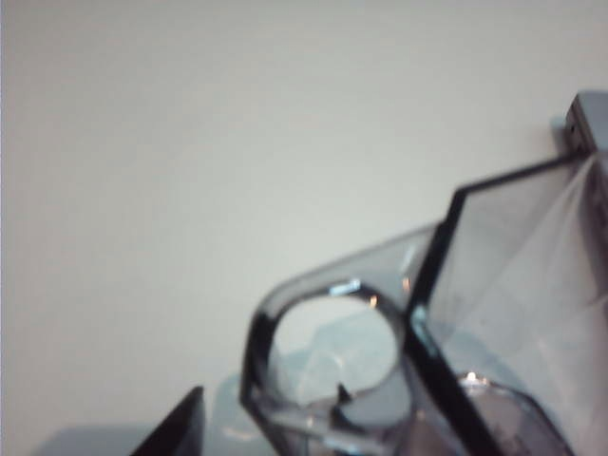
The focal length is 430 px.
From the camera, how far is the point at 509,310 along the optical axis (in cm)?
17.7

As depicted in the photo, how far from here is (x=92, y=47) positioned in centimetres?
31.7

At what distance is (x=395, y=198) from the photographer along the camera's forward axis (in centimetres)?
21.8

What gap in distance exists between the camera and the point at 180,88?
28.2 cm

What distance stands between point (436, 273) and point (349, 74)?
24.4cm

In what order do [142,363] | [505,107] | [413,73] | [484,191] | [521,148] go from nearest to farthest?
[142,363], [484,191], [521,148], [505,107], [413,73]

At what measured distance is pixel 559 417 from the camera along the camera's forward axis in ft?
0.49

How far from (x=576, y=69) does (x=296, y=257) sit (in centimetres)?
23.7

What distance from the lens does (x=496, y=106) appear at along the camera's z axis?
0.26 m

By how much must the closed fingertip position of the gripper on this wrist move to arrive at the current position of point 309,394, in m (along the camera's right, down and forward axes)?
(0.008, 0.023, 0.063)

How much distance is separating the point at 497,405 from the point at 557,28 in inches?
11.71

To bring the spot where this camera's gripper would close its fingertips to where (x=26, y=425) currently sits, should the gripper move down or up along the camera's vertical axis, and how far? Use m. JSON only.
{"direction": "down", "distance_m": 0.031}

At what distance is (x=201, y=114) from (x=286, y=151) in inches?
2.51

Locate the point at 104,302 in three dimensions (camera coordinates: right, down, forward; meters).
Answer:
(-0.088, 0.031, 0.183)

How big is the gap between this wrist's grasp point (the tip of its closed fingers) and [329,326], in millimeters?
81

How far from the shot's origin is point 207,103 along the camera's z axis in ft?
0.89

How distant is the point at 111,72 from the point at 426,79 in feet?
0.69

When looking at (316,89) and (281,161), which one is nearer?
(281,161)

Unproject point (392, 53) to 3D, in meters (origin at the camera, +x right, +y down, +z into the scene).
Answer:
(0.057, -0.124, 0.305)

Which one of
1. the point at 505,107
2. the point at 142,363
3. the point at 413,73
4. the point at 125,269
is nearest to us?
the point at 142,363

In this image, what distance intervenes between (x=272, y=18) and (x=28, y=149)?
20.1cm

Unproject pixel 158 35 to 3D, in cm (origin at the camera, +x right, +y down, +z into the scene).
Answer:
(-11.6, -14.6, 32.7)

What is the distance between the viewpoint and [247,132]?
253mm

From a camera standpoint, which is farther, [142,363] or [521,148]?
[521,148]

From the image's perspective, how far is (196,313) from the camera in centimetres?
17.9

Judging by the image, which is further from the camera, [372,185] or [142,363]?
[372,185]

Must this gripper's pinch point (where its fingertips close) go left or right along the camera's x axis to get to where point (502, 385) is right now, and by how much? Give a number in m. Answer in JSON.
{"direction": "right", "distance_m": 0.078}
